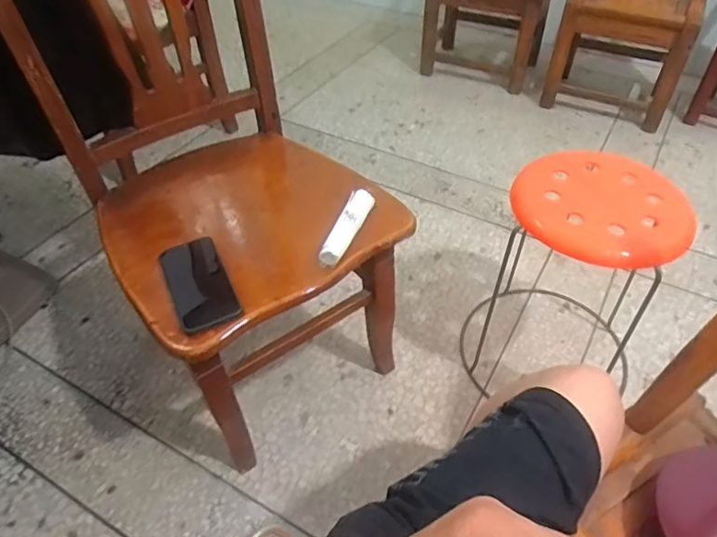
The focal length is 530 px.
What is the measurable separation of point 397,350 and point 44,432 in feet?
2.389

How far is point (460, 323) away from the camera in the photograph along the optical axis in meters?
1.212

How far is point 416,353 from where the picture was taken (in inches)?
45.85

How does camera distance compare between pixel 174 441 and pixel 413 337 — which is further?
pixel 413 337

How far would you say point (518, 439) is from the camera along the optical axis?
0.514 m

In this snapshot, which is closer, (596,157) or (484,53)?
(596,157)

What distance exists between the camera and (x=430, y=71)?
1.948 m

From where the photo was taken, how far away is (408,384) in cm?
110.4

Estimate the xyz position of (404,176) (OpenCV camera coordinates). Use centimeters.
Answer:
(13.8, -27.6, 156.5)

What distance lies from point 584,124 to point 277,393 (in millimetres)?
1362

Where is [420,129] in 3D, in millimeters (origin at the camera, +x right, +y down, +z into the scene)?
(206, -464, 1742)

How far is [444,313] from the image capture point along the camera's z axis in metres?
1.239

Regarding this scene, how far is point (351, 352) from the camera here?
117.2cm

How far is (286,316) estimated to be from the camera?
3.951ft

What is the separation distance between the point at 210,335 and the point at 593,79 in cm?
183.0

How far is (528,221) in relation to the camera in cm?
81.7

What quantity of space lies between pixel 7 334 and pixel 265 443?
25.97 inches

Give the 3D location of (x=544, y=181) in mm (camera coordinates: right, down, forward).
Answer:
(303, -142, 846)

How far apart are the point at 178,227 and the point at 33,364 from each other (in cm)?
63.5

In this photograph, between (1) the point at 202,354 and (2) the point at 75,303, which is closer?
(1) the point at 202,354

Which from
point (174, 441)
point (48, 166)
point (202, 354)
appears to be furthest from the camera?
point (48, 166)

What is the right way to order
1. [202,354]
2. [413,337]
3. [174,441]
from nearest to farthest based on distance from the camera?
[202,354] < [174,441] < [413,337]

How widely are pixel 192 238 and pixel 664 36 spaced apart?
1493mm
